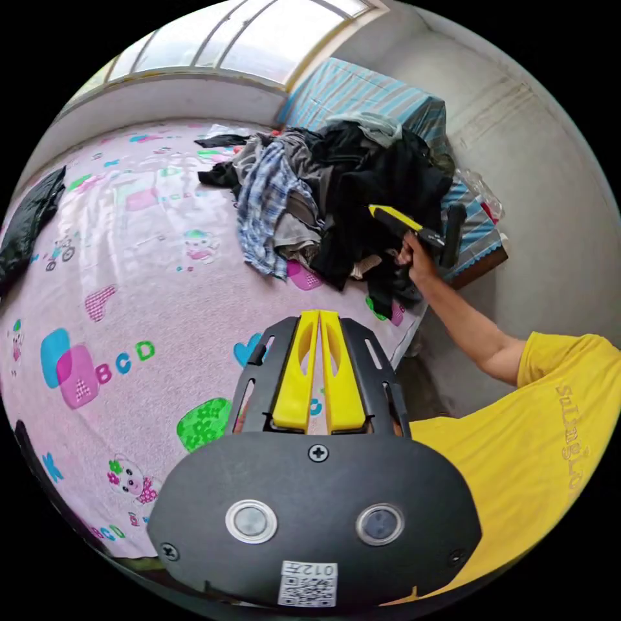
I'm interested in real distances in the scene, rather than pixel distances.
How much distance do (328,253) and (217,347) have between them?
1.489 feet

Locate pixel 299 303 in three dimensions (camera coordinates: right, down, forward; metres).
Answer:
(-0.037, -0.034, 0.535)

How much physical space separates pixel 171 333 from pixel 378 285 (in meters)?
0.736

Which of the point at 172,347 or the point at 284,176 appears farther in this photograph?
the point at 284,176

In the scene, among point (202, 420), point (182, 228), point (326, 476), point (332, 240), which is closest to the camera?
point (326, 476)

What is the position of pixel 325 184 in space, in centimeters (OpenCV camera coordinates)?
(4.6, -45.5, 53.8)

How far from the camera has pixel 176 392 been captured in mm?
303

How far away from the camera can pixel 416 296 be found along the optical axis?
76.7cm

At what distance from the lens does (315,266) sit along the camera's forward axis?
58.9 centimetres

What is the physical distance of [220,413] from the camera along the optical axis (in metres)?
0.330

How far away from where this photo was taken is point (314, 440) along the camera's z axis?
50 mm

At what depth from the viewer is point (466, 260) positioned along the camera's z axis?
85.0cm

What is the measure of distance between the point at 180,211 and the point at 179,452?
2.245 feet

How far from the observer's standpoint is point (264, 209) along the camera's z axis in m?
0.536

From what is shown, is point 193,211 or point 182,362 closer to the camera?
point 182,362

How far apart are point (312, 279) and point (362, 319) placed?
22.2 centimetres

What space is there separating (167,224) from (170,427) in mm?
560

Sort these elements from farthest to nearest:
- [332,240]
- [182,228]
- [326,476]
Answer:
[332,240], [182,228], [326,476]

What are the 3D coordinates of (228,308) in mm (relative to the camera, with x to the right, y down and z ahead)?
(-212, -16, 431)

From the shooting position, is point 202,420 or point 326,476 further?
point 202,420

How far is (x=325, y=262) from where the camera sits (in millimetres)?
600

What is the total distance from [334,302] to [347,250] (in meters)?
0.200

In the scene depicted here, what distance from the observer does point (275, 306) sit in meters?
0.495
